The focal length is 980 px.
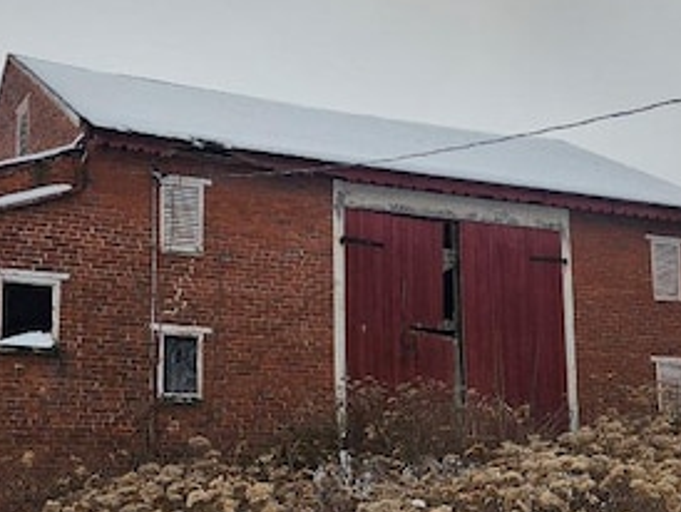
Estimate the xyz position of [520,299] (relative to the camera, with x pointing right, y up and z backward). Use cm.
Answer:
(263, -67, -1491)

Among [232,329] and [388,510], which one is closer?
[388,510]

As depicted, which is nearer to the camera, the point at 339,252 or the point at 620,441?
the point at 620,441

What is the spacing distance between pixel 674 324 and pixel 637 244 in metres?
1.38

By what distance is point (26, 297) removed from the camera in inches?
443

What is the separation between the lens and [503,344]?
48.0 feet

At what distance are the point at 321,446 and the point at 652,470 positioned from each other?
5734mm

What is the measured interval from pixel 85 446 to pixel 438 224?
6.26 m

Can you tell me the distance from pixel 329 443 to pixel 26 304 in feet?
12.8

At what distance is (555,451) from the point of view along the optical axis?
21.9 feet

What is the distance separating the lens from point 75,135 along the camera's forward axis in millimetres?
13283

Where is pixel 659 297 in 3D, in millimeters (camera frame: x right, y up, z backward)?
(4998, -686, -16214)

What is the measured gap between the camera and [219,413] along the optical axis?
476 inches

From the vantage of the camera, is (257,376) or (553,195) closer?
(257,376)

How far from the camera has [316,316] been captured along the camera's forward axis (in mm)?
13225

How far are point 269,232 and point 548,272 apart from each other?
4.57m

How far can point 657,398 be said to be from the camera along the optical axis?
1508cm

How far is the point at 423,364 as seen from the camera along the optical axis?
45.9 ft

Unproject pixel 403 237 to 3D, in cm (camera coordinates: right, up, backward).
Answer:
(87, 25, -1423)

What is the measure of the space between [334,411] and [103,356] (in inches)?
113

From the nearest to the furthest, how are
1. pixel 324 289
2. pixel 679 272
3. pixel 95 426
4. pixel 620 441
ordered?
pixel 620 441, pixel 95 426, pixel 324 289, pixel 679 272

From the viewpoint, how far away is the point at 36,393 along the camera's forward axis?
10.8 metres

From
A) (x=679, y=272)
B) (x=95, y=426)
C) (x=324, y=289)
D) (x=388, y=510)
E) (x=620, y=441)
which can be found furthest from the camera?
(x=679, y=272)
